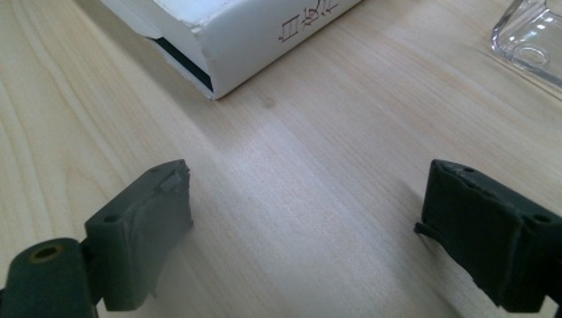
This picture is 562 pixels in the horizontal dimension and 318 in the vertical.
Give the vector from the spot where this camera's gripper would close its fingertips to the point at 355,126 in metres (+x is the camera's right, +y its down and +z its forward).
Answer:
(0.022, -0.020, 0.007)

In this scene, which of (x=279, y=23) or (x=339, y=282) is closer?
(x=339, y=282)

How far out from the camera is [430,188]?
8.4 cm

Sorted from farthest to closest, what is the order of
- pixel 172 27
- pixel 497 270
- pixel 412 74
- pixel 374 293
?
1. pixel 412 74
2. pixel 172 27
3. pixel 374 293
4. pixel 497 270

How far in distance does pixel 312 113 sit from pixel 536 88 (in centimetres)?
10.2

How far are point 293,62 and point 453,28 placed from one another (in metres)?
0.087

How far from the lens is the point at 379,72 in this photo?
0.439 feet

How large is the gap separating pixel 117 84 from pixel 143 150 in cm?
4.2

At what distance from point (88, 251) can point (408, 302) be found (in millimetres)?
89

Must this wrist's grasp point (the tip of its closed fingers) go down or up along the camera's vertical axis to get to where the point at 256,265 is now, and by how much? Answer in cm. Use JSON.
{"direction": "down", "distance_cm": 2.9}

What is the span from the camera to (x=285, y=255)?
96 mm

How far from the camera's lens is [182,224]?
0.092 metres

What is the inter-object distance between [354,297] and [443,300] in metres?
0.027

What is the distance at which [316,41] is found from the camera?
0.474 ft

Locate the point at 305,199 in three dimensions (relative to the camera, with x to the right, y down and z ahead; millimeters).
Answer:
(9, 15, 105)

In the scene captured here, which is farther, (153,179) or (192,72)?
(192,72)

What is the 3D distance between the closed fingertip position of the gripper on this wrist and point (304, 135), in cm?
1.7

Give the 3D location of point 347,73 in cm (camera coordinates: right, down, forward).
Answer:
(3.1, -4.0, 13.4)

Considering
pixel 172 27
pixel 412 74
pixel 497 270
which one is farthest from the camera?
pixel 412 74

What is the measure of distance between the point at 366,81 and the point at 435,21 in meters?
0.059

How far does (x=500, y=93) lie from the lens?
127 millimetres

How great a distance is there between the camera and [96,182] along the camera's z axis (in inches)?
4.31

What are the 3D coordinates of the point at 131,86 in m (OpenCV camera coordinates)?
(-0.069, -0.033, 0.132)

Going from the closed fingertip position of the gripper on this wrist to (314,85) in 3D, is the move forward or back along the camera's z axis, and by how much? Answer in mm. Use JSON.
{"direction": "forward", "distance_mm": 18}

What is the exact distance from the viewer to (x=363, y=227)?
3.93 inches

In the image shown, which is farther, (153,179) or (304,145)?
(304,145)

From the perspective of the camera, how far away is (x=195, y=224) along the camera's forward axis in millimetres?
101
